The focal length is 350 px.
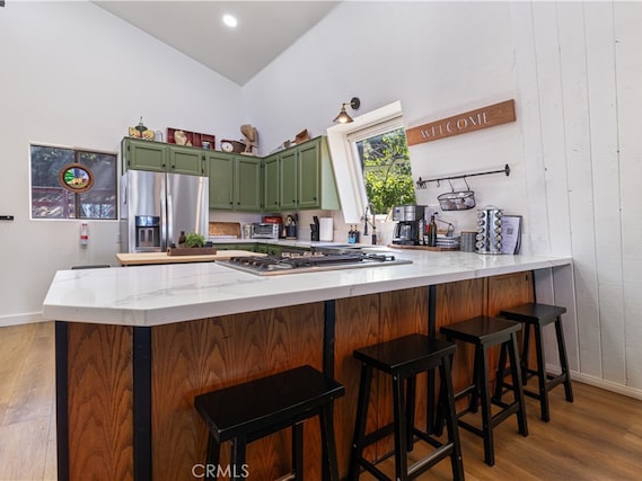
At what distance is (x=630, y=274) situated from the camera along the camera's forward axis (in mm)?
2093

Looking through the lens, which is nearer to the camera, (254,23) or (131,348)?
(131,348)

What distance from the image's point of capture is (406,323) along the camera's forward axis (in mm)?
1694

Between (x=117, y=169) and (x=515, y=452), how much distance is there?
4.88m

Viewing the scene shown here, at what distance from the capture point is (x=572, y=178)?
228 cm

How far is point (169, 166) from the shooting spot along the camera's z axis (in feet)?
14.4

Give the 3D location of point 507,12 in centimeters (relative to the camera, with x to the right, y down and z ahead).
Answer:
(130, -159, 242)

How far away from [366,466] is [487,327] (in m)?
0.91

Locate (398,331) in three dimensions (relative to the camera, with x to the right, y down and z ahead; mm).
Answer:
(375, 440, 1665)

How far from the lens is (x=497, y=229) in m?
2.55

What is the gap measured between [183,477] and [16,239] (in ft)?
13.5

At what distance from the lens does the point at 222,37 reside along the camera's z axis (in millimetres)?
4346

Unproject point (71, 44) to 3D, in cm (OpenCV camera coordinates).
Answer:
(-297, -234, 411)

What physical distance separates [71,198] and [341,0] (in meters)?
3.81

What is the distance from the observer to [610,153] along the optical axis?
2.10 metres

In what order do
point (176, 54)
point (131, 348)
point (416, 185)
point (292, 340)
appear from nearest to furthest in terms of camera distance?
point (131, 348), point (292, 340), point (416, 185), point (176, 54)

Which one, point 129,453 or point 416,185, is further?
point 416,185

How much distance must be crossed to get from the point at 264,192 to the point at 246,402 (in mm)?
4355

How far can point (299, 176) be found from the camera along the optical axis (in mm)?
4386

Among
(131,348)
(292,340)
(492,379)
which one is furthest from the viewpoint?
(492,379)

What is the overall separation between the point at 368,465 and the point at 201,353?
828mm

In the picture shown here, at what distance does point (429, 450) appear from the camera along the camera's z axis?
5.59ft

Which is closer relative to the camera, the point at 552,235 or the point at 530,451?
the point at 530,451
